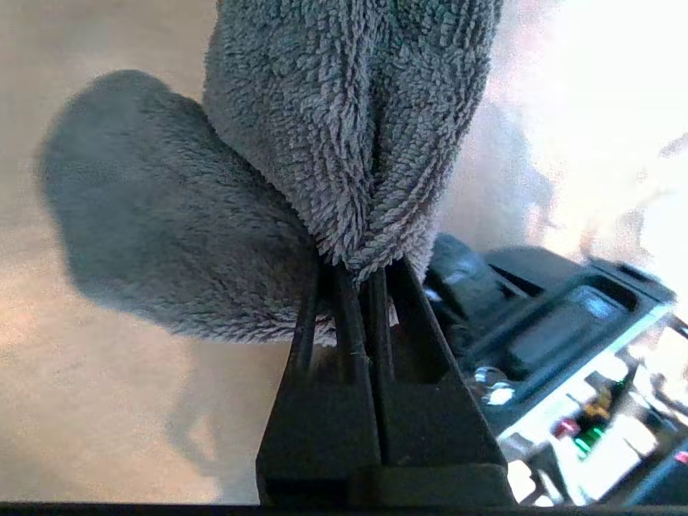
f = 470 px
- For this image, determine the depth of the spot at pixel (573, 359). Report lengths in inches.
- Roughly 17.4 inches
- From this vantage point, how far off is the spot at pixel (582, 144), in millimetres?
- Roughly 643 millimetres
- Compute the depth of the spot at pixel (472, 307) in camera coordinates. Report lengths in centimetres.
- Roughly 53.2 centimetres
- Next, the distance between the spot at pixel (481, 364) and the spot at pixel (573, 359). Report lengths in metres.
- Roughly 0.081 metres
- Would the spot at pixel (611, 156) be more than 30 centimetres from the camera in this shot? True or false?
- True
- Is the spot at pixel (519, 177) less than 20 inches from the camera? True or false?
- False
